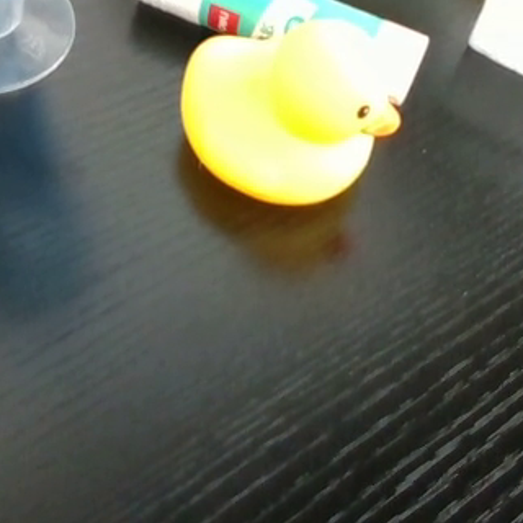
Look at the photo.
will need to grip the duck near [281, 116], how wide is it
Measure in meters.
Around 0.053 m, I'd say.

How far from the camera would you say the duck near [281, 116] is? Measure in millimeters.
I'd estimate 241 mm.

